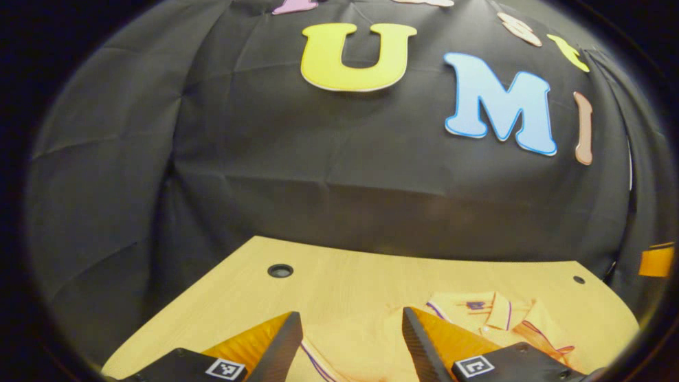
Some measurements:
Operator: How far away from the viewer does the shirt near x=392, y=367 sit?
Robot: 7.5 in
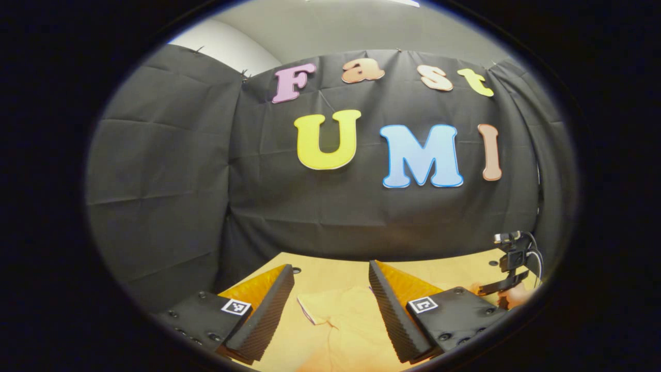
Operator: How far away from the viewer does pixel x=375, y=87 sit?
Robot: 30.3 in
